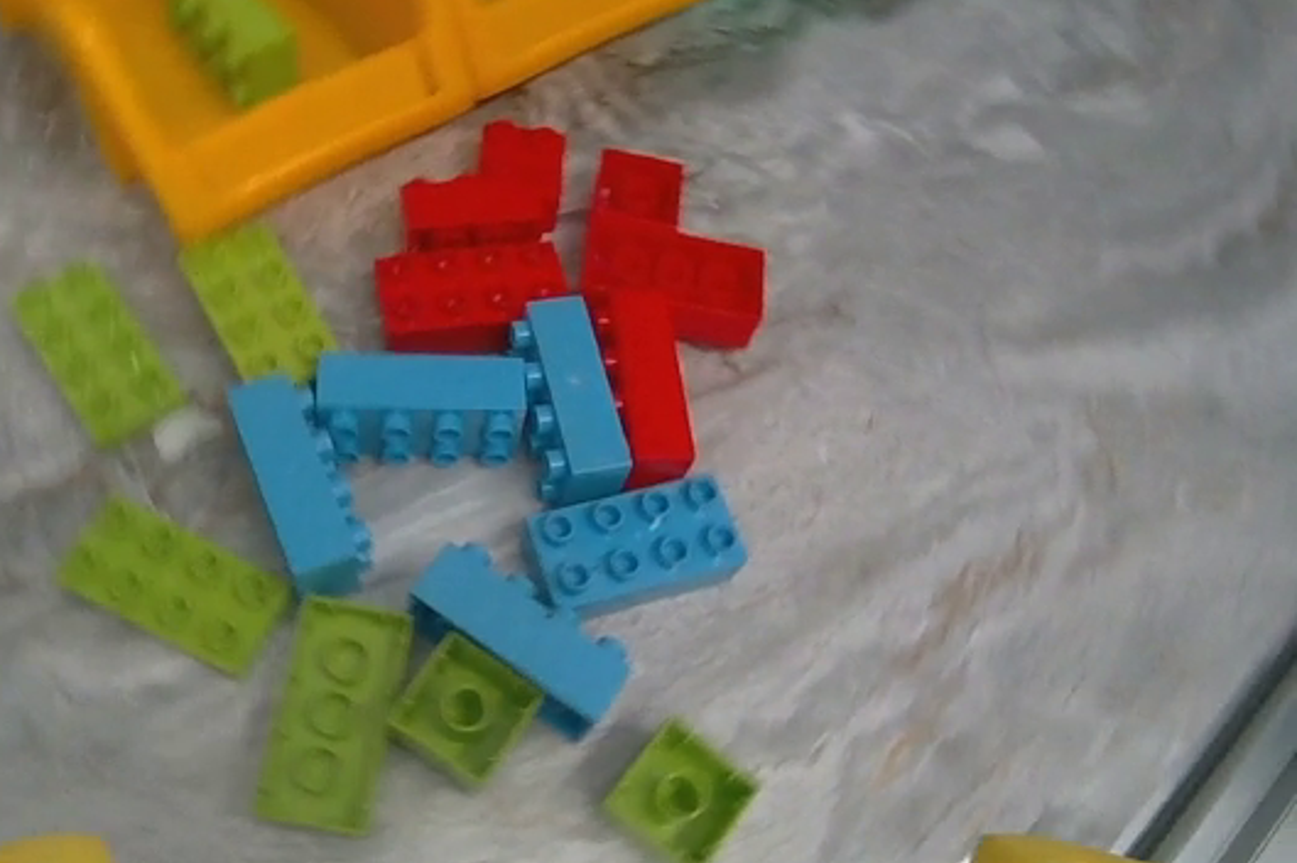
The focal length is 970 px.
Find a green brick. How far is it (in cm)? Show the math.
Location: (682, 793)
Opposite edges: (643, 844), (717, 752)
Apparent size = sqrt((717 - 643)^2 + (844 - 752)^2) = 118 px
Physical size: about 3.3 cm
Distance from the camera = focal length * physical size / apparent size = 970 * 3.3 / 118 = 27.1 cm
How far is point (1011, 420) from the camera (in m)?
0.355
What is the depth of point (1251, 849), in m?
0.303
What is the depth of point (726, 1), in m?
0.428
